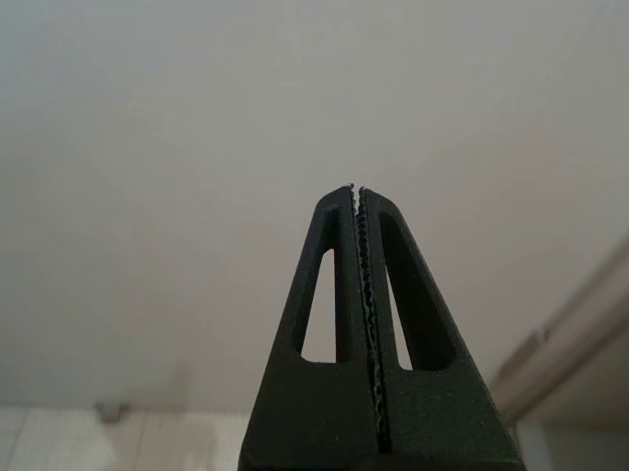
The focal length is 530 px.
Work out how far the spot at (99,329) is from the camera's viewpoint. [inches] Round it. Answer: About 26 in from the camera.
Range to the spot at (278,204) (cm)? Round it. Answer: 50 cm or so.
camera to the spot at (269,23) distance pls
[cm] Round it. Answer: Somewhere near 36 cm.
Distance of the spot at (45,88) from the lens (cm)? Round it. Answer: Depth: 39 cm.
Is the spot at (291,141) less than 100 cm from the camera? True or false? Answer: true
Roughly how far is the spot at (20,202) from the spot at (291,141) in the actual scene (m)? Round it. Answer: Approximately 0.26 m.
